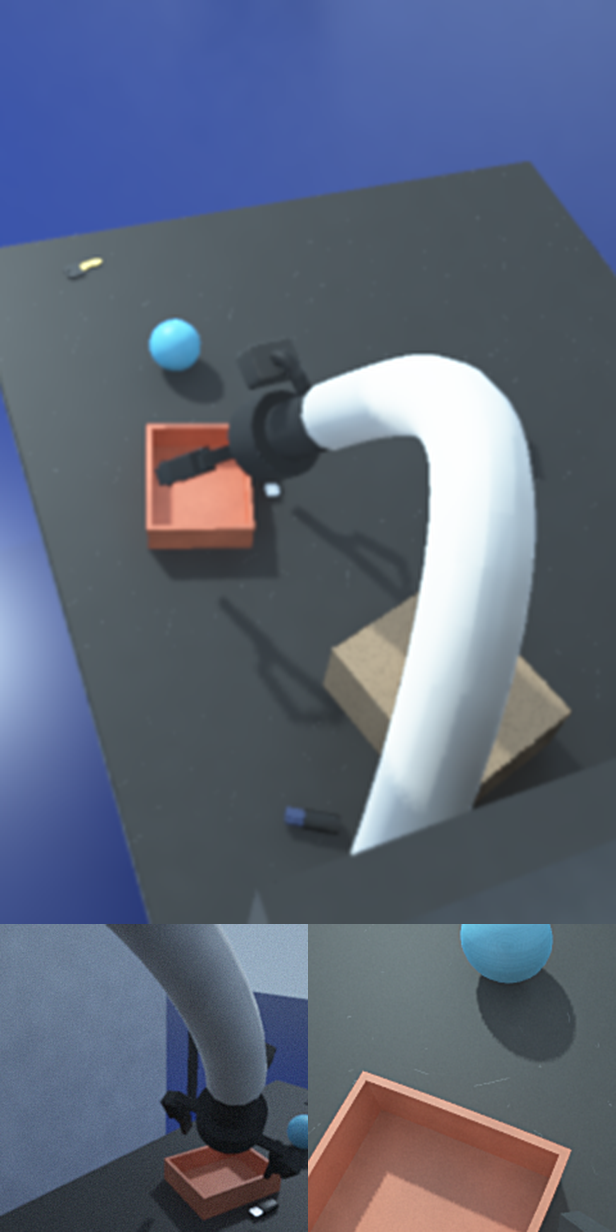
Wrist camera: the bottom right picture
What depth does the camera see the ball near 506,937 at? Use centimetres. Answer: Roughly 21.7 cm
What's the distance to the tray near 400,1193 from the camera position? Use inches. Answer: Roughly 7.6 in
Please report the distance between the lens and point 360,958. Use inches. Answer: Roughly 11.1 in
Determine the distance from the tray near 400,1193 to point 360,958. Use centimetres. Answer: Roughly 16.6 cm
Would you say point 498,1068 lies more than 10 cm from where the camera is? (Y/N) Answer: Y
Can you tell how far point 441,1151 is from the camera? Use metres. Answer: Roughly 0.203 m
